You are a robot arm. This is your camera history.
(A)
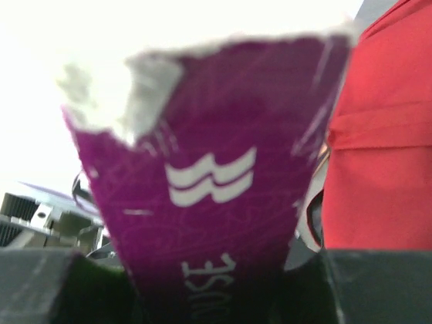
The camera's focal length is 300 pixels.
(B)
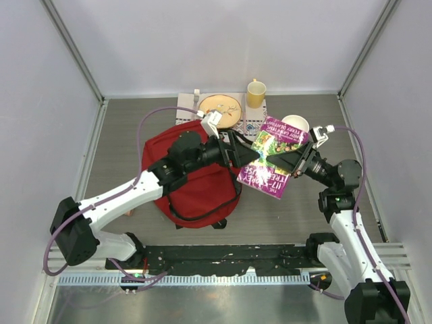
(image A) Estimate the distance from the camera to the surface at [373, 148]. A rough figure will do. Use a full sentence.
The surface at [373, 148] has a depth from the camera of 41 cm.

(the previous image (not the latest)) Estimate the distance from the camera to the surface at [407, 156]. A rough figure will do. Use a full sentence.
The surface at [407, 156] lies at roughly 36 cm from the camera.

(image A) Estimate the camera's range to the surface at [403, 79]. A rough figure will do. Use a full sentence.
Along the camera's viewing axis, the surface at [403, 79] is 40 cm out.

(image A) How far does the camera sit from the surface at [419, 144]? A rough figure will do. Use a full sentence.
The z-distance from the camera to the surface at [419, 144] is 35 cm.

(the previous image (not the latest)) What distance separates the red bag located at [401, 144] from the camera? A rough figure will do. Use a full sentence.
The depth of the red bag located at [401, 144] is 37 cm.

